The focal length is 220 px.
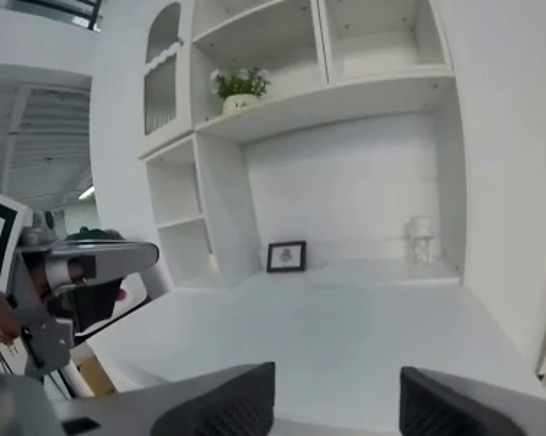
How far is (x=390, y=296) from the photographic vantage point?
42.8cm

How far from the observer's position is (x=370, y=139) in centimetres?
66.0

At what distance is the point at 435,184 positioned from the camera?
572 mm

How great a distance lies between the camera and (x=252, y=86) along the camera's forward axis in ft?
2.12

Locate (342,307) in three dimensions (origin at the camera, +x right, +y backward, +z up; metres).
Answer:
(0.147, -0.434, -0.198)

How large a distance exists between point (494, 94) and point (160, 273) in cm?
167.2

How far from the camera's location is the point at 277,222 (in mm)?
849

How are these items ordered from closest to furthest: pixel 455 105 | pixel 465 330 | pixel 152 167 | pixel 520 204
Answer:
pixel 465 330, pixel 455 105, pixel 520 204, pixel 152 167

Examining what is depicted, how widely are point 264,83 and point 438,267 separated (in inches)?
30.05

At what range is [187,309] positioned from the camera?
0.61m

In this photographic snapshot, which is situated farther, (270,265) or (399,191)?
(270,265)

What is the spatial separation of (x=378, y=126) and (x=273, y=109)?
1.113ft

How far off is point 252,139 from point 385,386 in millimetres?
845

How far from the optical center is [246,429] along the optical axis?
6.4 cm

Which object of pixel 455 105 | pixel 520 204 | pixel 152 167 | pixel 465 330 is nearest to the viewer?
pixel 465 330

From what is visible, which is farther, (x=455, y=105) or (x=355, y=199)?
(x=355, y=199)

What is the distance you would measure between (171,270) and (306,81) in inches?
32.55

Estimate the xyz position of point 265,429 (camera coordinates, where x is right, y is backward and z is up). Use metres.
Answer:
(-0.010, -0.074, -0.094)

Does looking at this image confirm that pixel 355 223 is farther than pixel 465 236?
Yes

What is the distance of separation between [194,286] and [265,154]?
547 millimetres

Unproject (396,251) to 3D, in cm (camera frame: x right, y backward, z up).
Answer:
(40.7, -64.1, -10.3)

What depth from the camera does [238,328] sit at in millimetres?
450

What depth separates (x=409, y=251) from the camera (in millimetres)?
619
